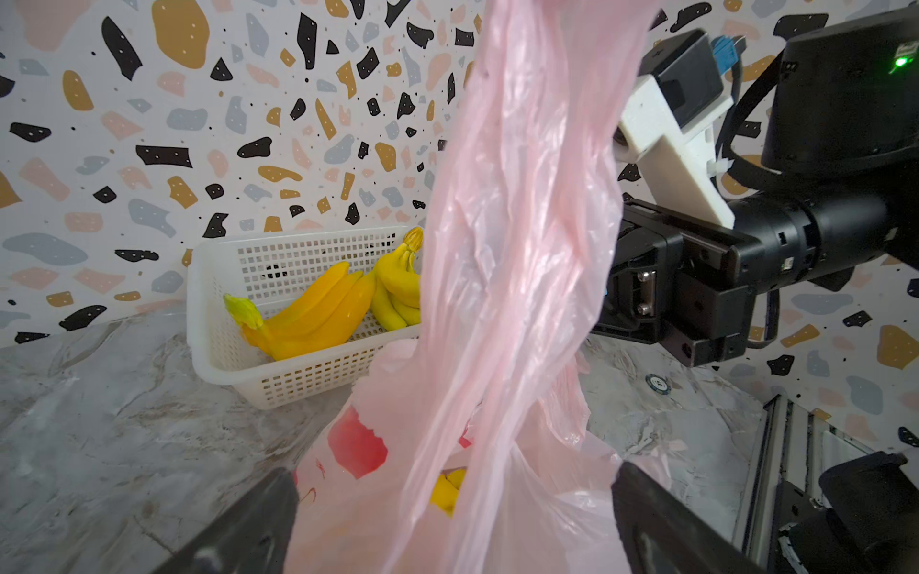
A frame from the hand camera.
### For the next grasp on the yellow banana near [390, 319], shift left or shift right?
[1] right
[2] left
[2] left

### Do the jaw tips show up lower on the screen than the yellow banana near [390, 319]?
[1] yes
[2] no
[1] yes

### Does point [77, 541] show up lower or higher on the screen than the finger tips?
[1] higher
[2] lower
[2] lower

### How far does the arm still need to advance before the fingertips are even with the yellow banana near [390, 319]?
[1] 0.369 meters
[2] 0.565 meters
[1] 0.369 meters

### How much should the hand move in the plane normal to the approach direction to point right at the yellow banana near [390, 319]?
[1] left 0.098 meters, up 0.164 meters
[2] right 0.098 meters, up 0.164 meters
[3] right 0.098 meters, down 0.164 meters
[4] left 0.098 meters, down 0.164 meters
[4] left 0.098 meters, down 0.164 meters

